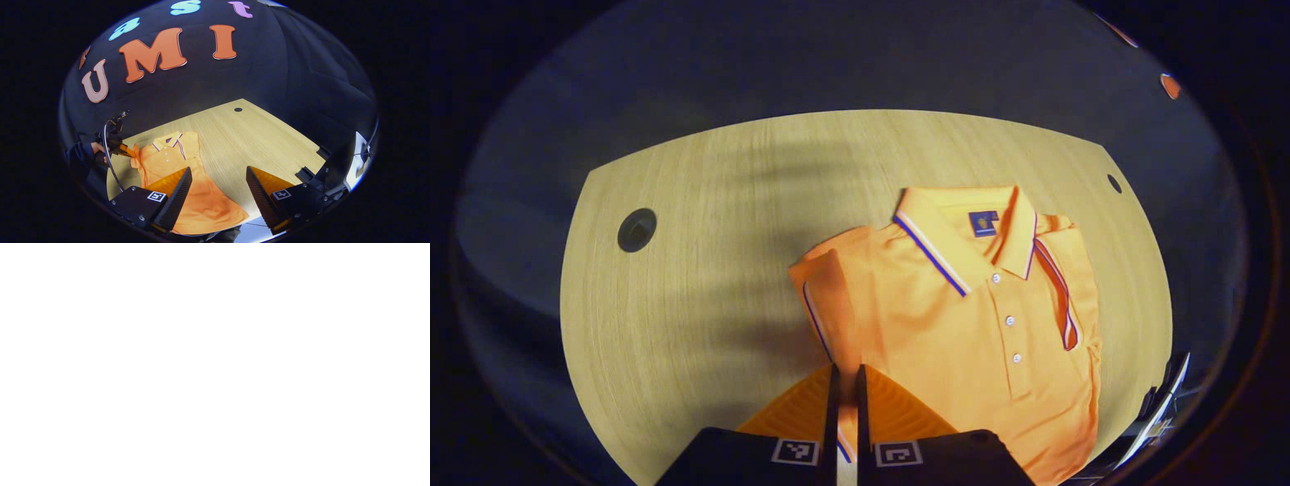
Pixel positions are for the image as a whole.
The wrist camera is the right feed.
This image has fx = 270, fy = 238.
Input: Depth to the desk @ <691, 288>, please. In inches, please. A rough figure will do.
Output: 8 inches or so.
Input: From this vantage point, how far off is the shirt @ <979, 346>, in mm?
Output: Roughly 208 millimeters from the viewpoint.
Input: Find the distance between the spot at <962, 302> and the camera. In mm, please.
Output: About 224 millimeters from the camera.
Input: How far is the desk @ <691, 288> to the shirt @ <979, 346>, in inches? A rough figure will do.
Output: roughly 11 inches
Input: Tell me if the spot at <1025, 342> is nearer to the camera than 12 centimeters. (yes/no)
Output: No.
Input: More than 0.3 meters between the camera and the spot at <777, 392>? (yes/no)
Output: No.
